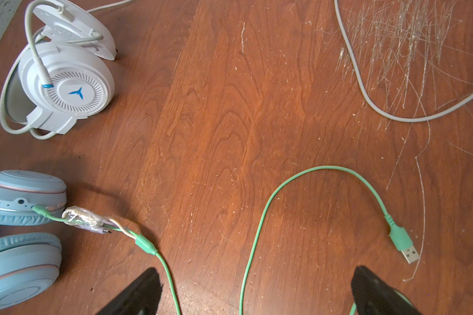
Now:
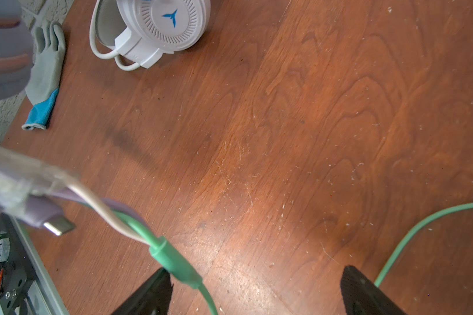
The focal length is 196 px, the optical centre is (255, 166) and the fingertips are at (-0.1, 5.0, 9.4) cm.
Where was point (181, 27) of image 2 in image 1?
[88, 98]
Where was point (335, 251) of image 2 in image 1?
[229, 233]
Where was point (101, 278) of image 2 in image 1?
out of view
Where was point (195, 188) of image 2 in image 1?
[121, 223]
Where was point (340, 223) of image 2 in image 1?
[229, 213]
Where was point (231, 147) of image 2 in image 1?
[147, 181]
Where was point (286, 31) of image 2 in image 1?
[175, 88]
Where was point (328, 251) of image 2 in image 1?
[225, 235]
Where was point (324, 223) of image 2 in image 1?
[219, 216]
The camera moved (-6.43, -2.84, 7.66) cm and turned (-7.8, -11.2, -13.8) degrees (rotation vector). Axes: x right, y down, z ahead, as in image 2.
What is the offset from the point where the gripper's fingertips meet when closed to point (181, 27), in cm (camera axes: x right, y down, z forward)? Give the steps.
In image 1: (88, 98)
Lens distortion: small
With the camera's turn undone = (88, 98) rotated by (7.8, 11.2, 13.8) degrees = (158, 45)
Shift in x = 158 - 181 = -23 px
Pixels from centre = 158 - 255 = -97 px
Depth = (focal length * move right - pixels from centre * move ahead) / shift = (196 * (-6.43) - (-97) * 7.66) / (-23) = (-1260.28 - (-743.02)) / (-23) = -517.26 / (-23) = 22.5 cm
Right of the camera ~ -8.5 cm
Down from the camera ~ -15.0 cm
Offset = (right, down, depth) - fingertips = (-8.5, -15.0, 22.5) - (-0.1, 5.0, 9.4) = (-8.4, -20.0, 13.1) cm
Between the fingers? no
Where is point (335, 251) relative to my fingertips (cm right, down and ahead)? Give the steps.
In image 1: (229, 233)
Lens distortion: small
With the camera's turn undone = (229, 233) rotated by (7.8, 11.2, 13.8) degrees = (256, 201)
Shift in x = 256 - 335 = -79 px
Pixels from centre = 256 - 255 = 1 px
Depth = (focal length * move right - pixels from centre * move ahead) / shift = (196 * (-6.43) - 1 * 7.66) / (-79) = (-1260.28 - 7.66) / (-79) = -1267.94 / (-79) = 16.0 cm
Right of the camera ~ 6.6 cm
Down from the camera ~ 6.6 cm
Offset = (right, down, depth) - fingertips = (6.6, 6.6, 16.0) - (-0.1, 5.0, 9.4) = (6.7, 1.6, 6.6) cm
Between the fingers? no
